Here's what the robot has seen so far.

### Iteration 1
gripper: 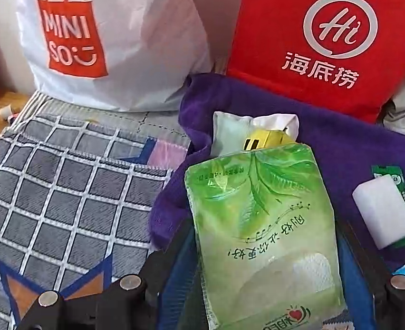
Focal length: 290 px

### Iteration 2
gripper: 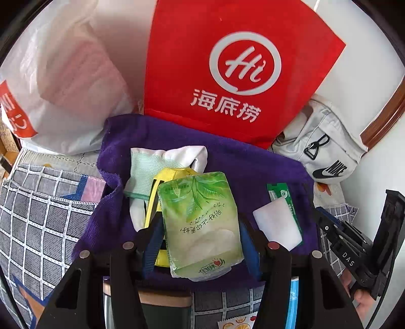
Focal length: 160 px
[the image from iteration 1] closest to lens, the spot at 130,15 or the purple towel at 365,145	spot at 130,15
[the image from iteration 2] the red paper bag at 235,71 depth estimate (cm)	14.6
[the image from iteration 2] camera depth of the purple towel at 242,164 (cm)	25.8
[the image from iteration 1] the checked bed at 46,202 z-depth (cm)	28.9
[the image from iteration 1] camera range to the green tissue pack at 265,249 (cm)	10.3
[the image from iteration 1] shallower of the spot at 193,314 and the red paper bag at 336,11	spot at 193,314
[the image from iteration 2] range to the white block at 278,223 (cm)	19.2
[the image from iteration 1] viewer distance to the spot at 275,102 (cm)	36.4
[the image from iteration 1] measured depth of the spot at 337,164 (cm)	35.1
